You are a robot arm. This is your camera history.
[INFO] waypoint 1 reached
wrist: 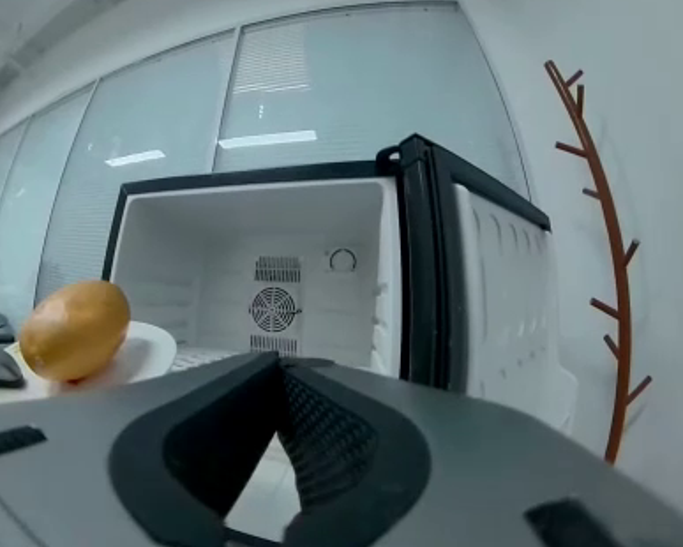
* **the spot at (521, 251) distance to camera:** 352 millimetres.
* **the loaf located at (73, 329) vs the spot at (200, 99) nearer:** The loaf located at (73, 329).
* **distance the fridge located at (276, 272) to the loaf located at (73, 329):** 357 millimetres.
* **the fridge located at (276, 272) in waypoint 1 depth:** 466 millimetres.
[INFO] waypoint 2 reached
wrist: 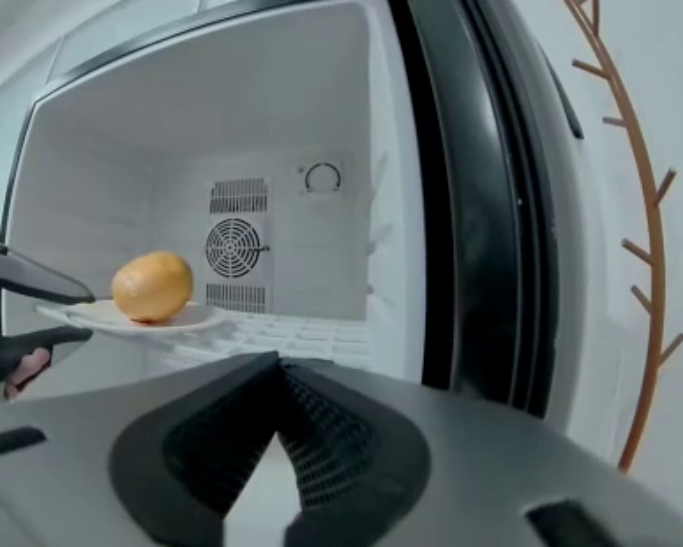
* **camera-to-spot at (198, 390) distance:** 72 millimetres.
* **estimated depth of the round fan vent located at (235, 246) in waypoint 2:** 325 millimetres.
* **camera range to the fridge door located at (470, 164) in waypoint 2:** 88 millimetres.
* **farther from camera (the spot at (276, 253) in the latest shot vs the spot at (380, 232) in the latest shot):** The spot at (276, 253) in the latest shot.
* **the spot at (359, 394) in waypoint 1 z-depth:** 82 millimetres.
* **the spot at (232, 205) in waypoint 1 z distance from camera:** 313 millimetres.
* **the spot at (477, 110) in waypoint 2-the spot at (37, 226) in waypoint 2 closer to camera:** The spot at (477, 110) in waypoint 2.
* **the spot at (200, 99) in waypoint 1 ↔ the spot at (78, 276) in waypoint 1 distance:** 959 millimetres.
